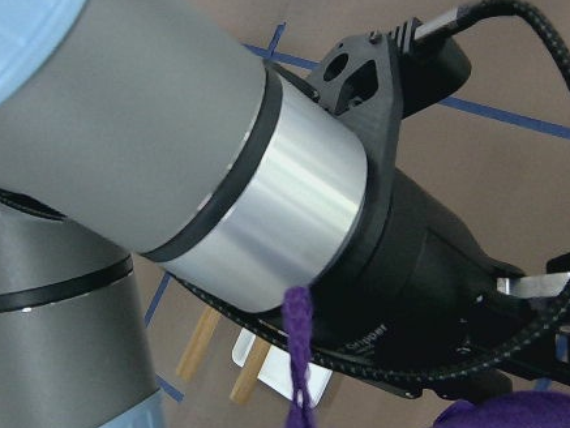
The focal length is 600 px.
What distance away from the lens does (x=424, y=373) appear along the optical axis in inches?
8.22

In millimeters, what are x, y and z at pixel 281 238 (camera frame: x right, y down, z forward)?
(-1, 7, 186)

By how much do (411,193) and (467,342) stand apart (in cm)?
5.8

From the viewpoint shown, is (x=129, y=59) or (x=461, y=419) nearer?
(x=129, y=59)

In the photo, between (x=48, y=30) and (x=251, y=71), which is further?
(x=251, y=71)

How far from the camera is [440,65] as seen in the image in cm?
24.7

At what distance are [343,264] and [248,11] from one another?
0.618 meters

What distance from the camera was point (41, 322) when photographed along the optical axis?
23.7cm

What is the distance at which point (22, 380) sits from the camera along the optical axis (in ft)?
0.783

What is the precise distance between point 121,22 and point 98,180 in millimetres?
45

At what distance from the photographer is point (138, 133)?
16.5cm

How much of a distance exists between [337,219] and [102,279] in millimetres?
115

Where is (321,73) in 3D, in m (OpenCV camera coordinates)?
(0.016, -0.063, 0.272)

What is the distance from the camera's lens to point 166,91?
0.539 feet

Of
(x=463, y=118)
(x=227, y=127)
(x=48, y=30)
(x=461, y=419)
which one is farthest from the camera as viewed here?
(x=463, y=118)

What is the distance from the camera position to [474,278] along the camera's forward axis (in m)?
0.218

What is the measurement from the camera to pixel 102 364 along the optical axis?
0.248 m

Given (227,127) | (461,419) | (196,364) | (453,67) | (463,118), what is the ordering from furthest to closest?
(463,118), (196,364), (453,67), (461,419), (227,127)

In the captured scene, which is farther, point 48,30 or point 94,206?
point 94,206

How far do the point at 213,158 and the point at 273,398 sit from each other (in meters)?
0.491

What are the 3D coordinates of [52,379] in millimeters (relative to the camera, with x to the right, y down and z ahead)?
(-94, 67, 239)

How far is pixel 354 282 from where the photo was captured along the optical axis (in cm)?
19.8
